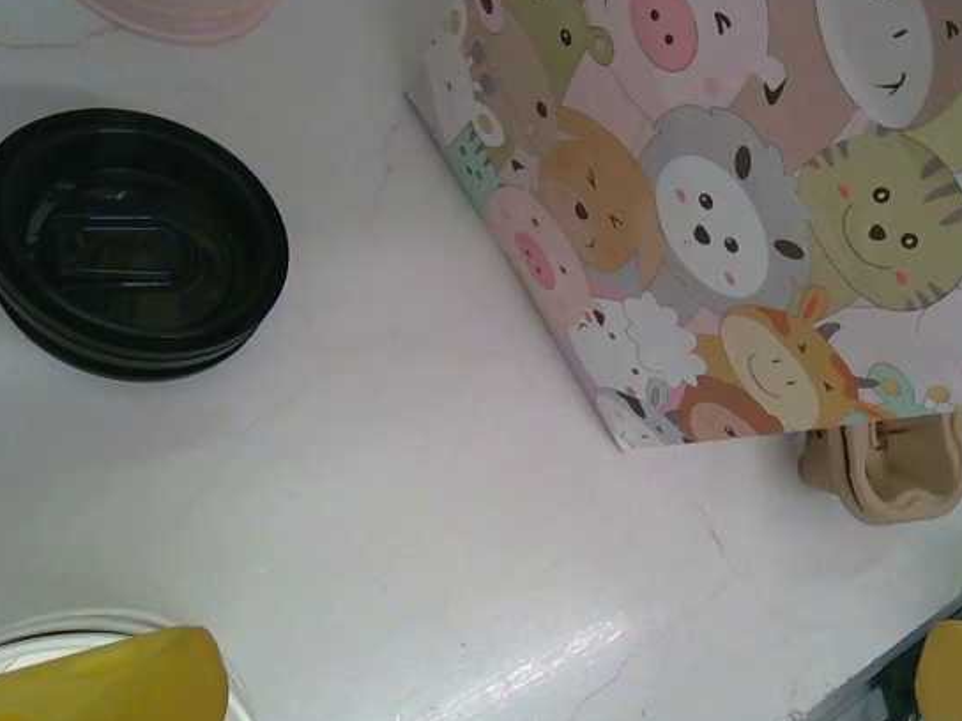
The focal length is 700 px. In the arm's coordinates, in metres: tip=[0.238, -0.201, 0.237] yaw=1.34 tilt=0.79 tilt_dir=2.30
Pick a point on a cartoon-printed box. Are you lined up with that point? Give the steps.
Cartoon-printed box: pixel (782, 204)
Where the gripper would land if lowered straight down: (300, 569)
Gap right in the image ≈ 0.096 m
Gap up in the image ≈ 0.106 m
Image right, in the arm's axes = (cos(yaw), sin(yaw)) = (cos(1.34), sin(1.34)) = (0.229, 0.973)
Image up, in the arm's axes = (-sin(yaw), cos(yaw)) = (-0.973, 0.229)
Move = gap right × image right + gap up × image up = 0.096 × (0.229, 0.973) + 0.106 × (-0.973, 0.229) = (-0.081, 0.118) m
New position = tip + move = (0.238, -0.201) + (-0.081, 0.118) = (0.157, -0.083) m
Length of the move = √((-0.081)² + 0.118²) = 0.143 m
Lined up (within 0.02 m)? 0.143 ≥ 0.02, so no
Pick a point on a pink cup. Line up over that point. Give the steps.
Pink cup: pixel (170, 9)
Where the gripper would land if lowered straight down: (300, 569)
Gap right in the image ≈ -0.064 m
Gap up in the image ≈ 0.215 m
Image right, in the arm's axes = (cos(yaw), sin(yaw)) = (cos(1.34), sin(1.34)) = (0.229, 0.973)
Image up, in the arm's axes = (-sin(yaw), cos(yaw)) = (-0.973, 0.229)
Move = gap right × image right + gap up × image up = -0.064 × (0.229, 0.973) + 0.215 × (-0.973, 0.229) = (-0.224, -0.013) m
New position = tip + move = (0.238, -0.201) + (-0.224, -0.013) = (0.014, -0.214) m
Length of the move = √((-0.224)² + (-0.013)²) = 0.224 m
Lined up to begin with (within 0.02 m)? 0.224 ≥ 0.02, so no
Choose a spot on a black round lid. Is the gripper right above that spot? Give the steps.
Black round lid: pixel (142, 248)
Where the gripper would land if lowered straight down: (300, 569)
Gap right in the image ≈ -0.065 m
Gap up in the image ≈ 0.114 m
Image right, in the arm's axes = (cos(yaw), sin(yaw)) = (cos(1.34), sin(1.34)) = (0.229, 0.973)
Image up, in the arm's axes = (-sin(yaw), cos(yaw)) = (-0.973, 0.229)
Move = gap right × image right + gap up × image up = -0.065 × (0.229, 0.973) + 0.114 × (-0.973, 0.229) = (-0.126, -0.037) m
New position = tip + move = (0.238, -0.201) + (-0.126, -0.037) = (0.112, -0.238) m
Length of the move = √((-0.126)² + (-0.037)²) = 0.131 m
Lined up (within 0.02 m)? 0.131 ≥ 0.02, so no
